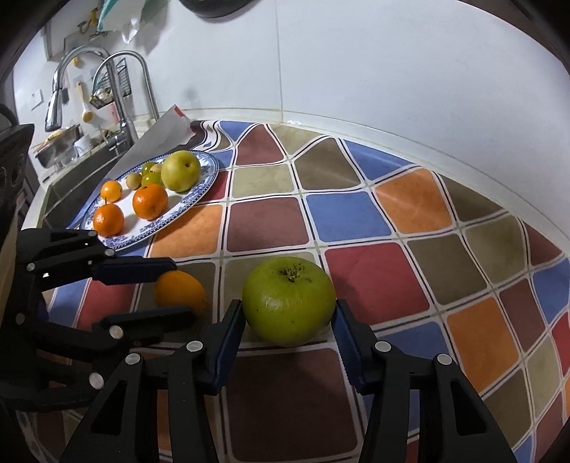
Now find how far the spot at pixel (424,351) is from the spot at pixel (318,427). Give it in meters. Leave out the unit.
0.081
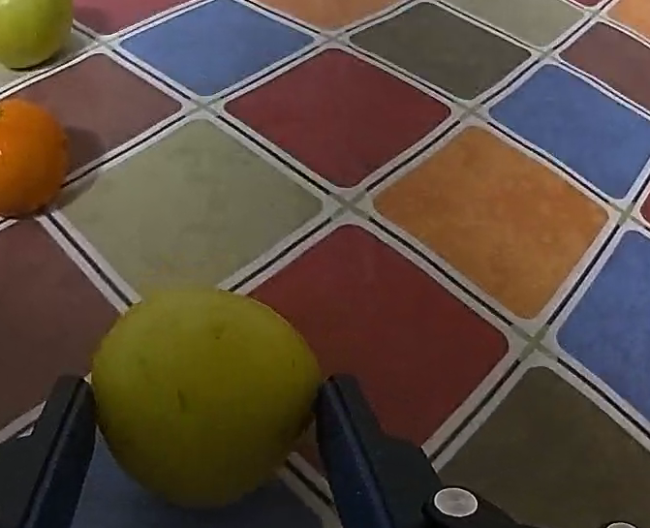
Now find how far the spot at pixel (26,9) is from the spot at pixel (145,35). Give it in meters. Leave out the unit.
0.063
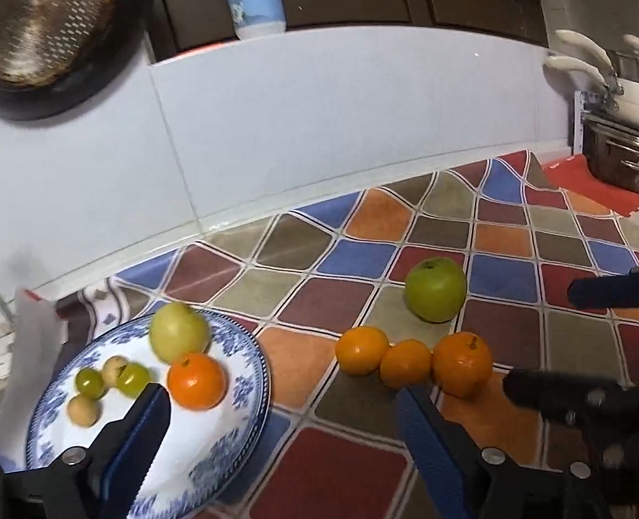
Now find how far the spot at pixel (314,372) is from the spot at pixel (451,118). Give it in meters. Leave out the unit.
0.398
